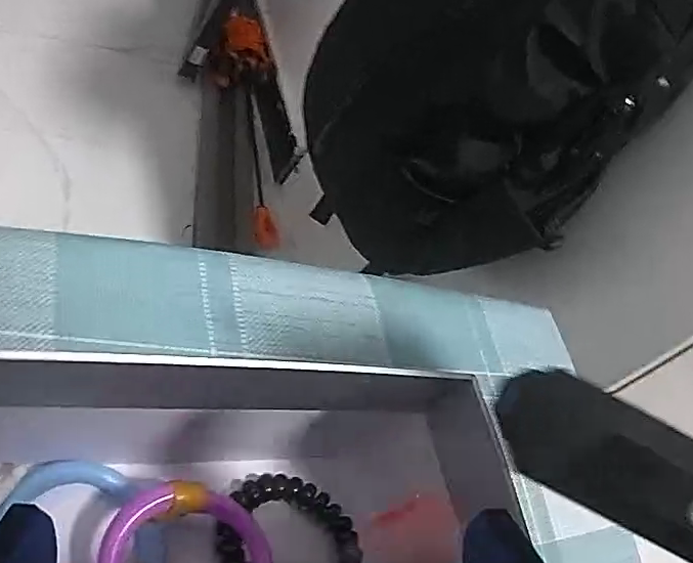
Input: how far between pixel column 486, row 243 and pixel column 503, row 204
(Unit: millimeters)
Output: About 38 mm apart.
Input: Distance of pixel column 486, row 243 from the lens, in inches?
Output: It's about 19.0 in away.
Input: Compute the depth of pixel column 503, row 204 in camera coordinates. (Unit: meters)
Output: Looks like 0.458 m.
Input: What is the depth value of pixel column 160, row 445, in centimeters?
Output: 16.6 cm or so.
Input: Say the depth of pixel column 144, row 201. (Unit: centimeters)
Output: 81.5 cm from the camera.
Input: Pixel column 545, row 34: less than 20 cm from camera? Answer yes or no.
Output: No
